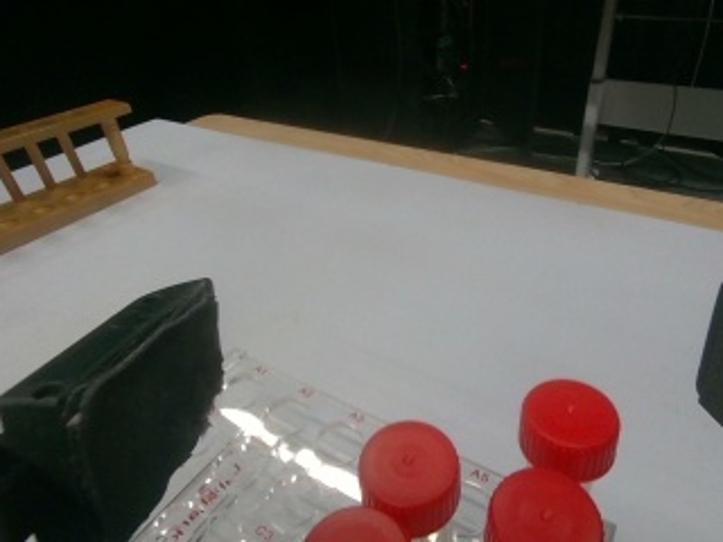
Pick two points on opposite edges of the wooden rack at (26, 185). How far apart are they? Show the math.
Physical span ≈ 8.9 cm
Edge pixels: (8, 130), (43, 233)
Apparent span = sqrt((43 - 8)^2 + (233 - 130)^2) = 109 px
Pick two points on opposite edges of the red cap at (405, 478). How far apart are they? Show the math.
Physical span ≈ 2.0 cm
Edge pixels: (360, 478), (459, 478)
Apparent span = 459 - 360 = 99 px
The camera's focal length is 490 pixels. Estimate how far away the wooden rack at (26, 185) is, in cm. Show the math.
Depth = focal length * physical span / apparent span = 490 * 8.9 / 109 = 40.0 cm
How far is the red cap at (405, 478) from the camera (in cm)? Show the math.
Depth = focal length * physical span / apparent span = 490 * 2.0 / 99 = 9.9 cm
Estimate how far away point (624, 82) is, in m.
1.579
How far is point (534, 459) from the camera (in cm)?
10.7
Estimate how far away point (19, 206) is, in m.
0.455
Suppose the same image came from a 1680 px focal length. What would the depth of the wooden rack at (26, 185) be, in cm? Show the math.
Depth = focal length * physical span / apparent span = 1680 * 8.9 / 109 = 137.2 cm
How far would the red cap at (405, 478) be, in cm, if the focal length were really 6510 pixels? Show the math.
Depth = focal length * physical span / apparent span = 6510 * 2.0 / 99 = 131.5 cm
